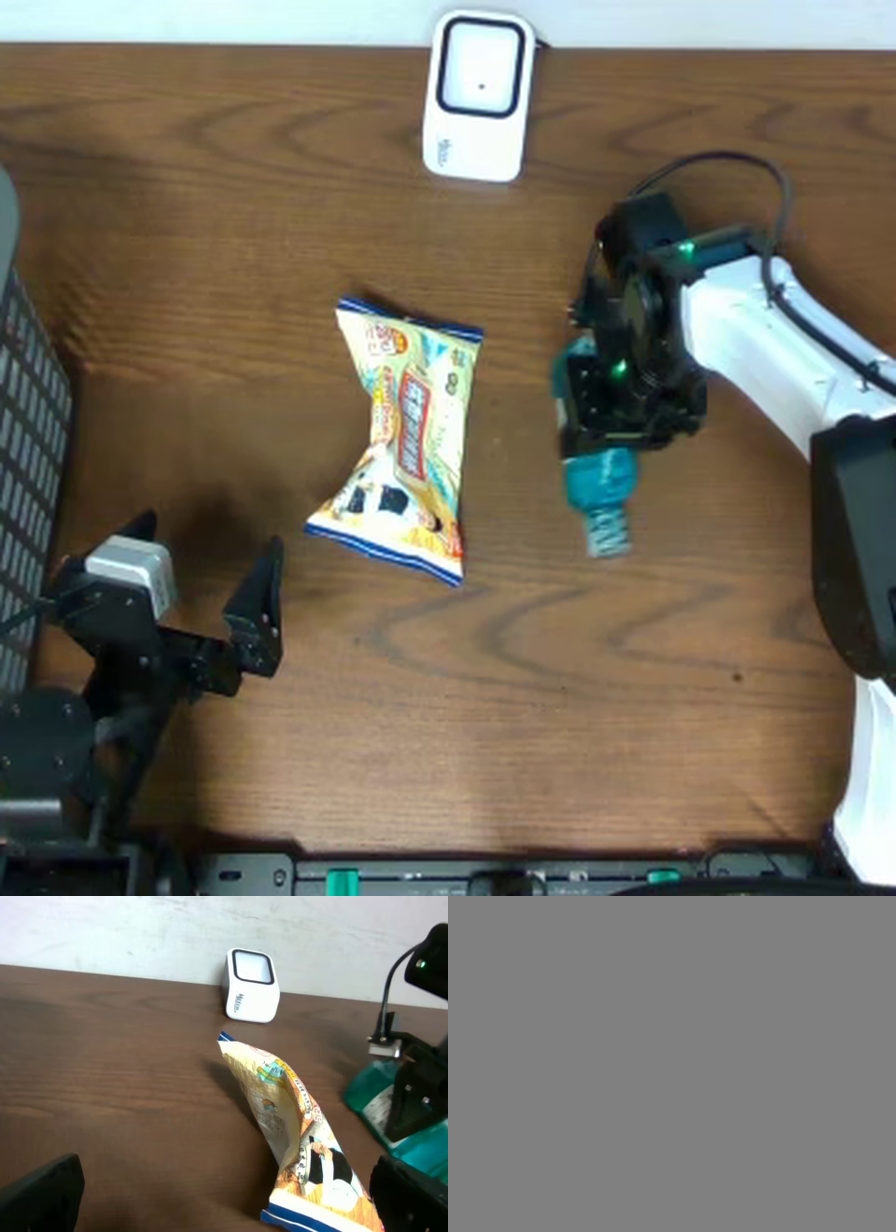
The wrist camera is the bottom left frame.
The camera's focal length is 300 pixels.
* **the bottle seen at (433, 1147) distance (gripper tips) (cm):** 29
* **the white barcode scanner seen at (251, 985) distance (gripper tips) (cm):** 43
